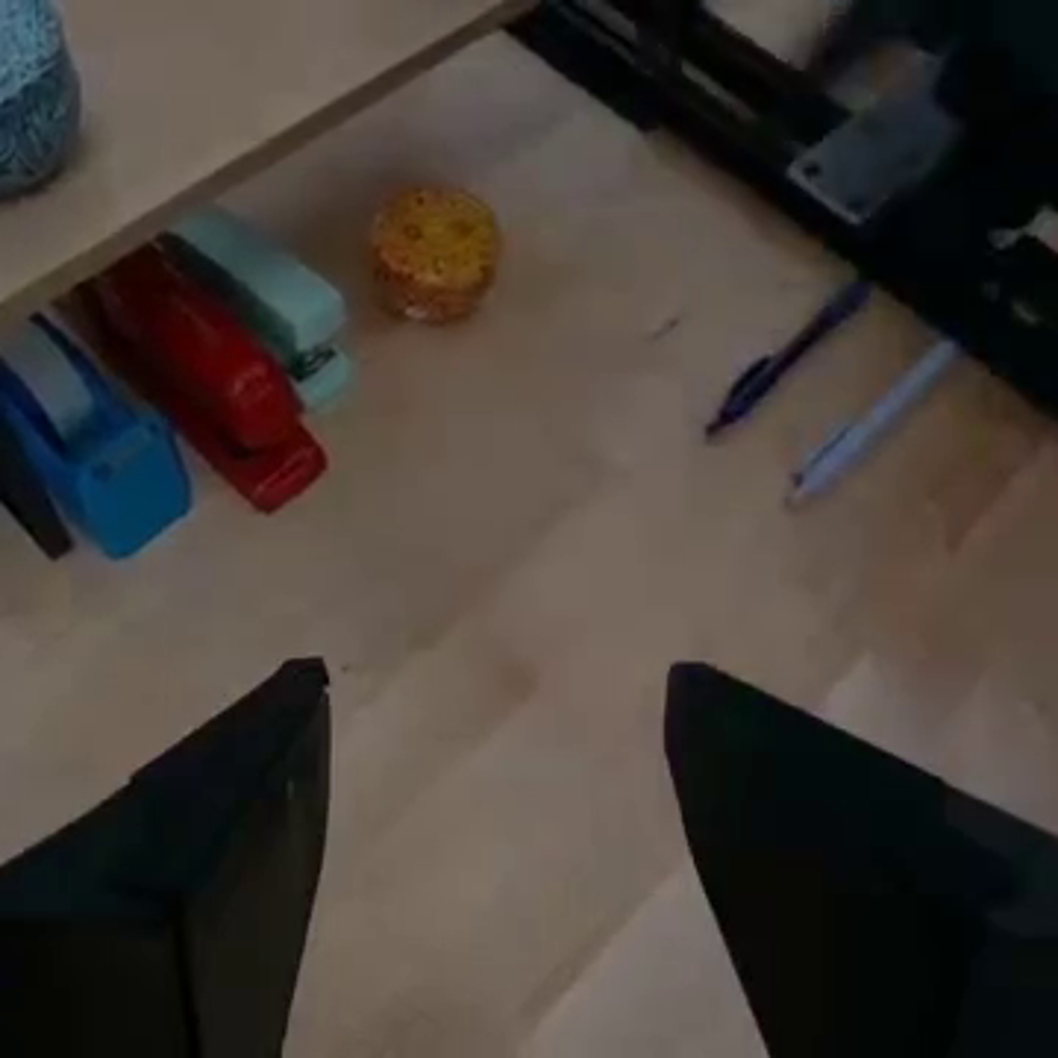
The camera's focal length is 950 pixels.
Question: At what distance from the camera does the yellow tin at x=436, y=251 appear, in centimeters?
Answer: 45.5 cm

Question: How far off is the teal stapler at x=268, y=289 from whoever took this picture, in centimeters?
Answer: 41.7 cm

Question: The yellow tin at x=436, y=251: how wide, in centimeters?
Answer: 6.2 cm

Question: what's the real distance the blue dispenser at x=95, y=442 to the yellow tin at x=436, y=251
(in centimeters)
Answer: 18.7 cm

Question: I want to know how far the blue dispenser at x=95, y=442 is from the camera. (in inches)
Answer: 14.9 in

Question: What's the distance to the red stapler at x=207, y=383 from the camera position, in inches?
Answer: 15.4 in

